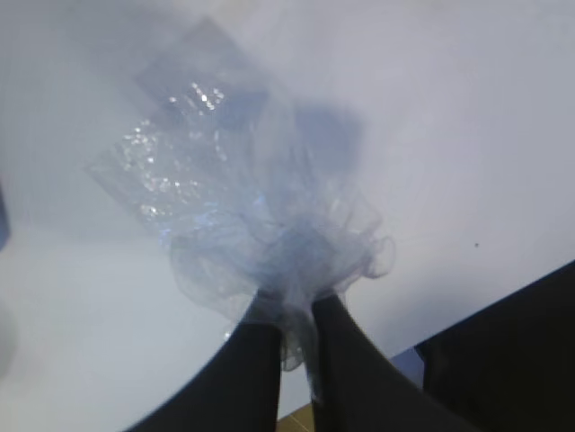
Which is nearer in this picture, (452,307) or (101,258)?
(101,258)

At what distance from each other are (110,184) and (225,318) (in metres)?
0.07

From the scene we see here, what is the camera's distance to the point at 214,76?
0.410 ft

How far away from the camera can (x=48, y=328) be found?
0.550ft

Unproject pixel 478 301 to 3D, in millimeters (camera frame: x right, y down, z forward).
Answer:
(78, 41, 182)

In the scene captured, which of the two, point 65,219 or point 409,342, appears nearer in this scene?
point 65,219

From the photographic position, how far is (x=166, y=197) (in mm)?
142

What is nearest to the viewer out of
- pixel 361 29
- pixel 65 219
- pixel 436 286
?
pixel 361 29

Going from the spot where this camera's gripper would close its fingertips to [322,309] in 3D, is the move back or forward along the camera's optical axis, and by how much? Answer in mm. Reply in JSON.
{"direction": "back", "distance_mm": 18}

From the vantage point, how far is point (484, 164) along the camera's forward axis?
149mm

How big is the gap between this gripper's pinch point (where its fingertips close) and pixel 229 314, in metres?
0.05

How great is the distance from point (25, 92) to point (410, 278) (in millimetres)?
143

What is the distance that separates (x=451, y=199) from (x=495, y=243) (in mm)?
29

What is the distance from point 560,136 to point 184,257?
0.431 ft

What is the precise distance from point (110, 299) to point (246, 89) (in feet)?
0.31

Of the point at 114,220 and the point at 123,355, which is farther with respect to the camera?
the point at 123,355

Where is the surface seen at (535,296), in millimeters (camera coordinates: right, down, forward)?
(104, 40, 187)

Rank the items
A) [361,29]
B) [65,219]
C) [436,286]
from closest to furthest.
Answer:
[361,29], [65,219], [436,286]

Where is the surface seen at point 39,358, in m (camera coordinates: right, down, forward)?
(-0.098, 0.062, 0.175)

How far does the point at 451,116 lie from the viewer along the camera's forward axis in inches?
5.45

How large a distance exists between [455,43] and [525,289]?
4.37 inches

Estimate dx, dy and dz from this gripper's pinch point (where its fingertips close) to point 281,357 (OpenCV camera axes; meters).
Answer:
(-0.004, 0.004, -0.018)

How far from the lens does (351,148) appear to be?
14.1 cm

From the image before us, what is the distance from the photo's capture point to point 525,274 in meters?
0.18

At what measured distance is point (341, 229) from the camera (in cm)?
15.1

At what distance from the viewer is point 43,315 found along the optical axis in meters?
0.16

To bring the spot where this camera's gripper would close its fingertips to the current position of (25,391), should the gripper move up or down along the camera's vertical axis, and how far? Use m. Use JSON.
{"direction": "down", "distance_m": 0.046}
